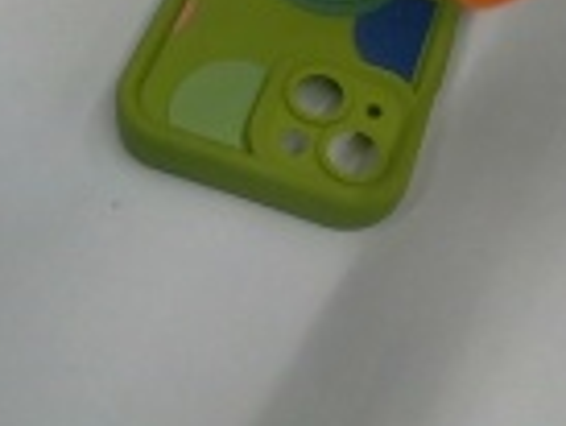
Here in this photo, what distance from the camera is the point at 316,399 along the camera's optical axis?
20.4cm

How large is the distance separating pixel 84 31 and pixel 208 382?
10.3 centimetres

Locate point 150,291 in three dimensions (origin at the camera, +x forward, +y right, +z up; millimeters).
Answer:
(212, -30, -18)

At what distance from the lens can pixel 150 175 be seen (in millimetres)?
226

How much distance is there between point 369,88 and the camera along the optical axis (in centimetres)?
22.7

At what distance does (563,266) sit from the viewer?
0.222 meters

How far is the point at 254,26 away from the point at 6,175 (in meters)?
0.073

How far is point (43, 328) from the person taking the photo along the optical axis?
207mm

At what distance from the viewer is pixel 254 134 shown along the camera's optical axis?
0.712 feet

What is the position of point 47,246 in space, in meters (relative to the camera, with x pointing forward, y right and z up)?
(0.216, -0.055, -0.007)

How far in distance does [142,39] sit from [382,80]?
0.062m

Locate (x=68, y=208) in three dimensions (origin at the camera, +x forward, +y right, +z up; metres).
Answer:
(0.220, -0.052, 0.001)

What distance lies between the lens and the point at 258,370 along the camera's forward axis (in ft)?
0.675

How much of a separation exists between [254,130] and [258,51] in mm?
25

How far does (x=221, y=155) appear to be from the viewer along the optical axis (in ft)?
0.704

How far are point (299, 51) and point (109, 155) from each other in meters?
0.055

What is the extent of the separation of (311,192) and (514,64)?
0.078m

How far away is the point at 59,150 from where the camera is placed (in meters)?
0.227
